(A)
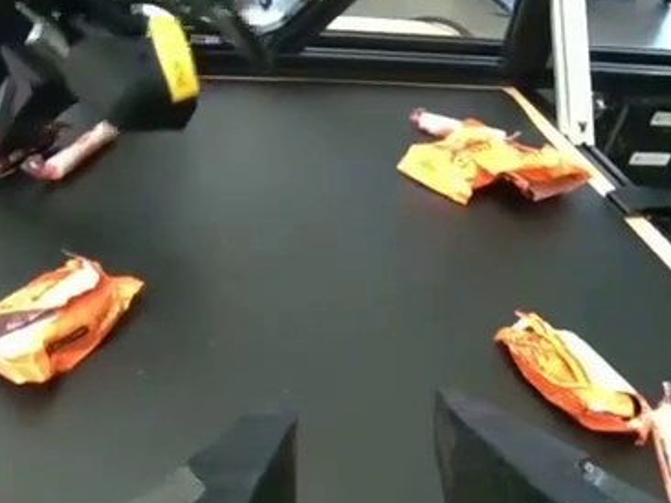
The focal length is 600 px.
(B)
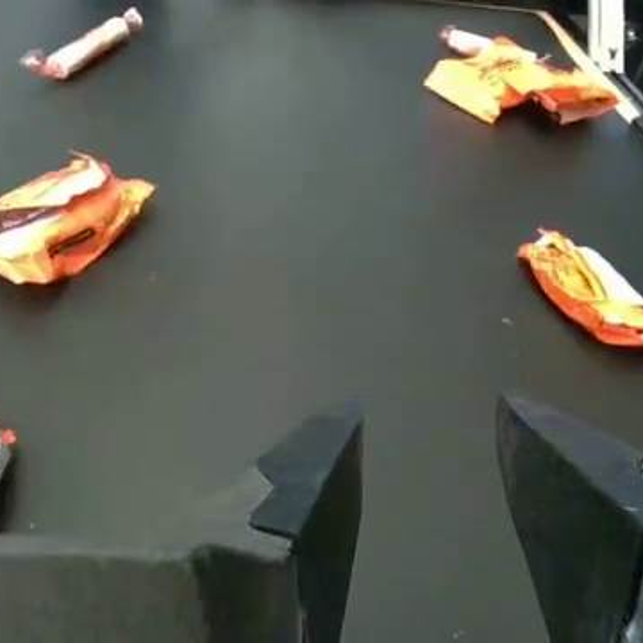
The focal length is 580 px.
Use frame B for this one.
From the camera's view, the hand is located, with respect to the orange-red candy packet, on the right.
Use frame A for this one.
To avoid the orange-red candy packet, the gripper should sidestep right.
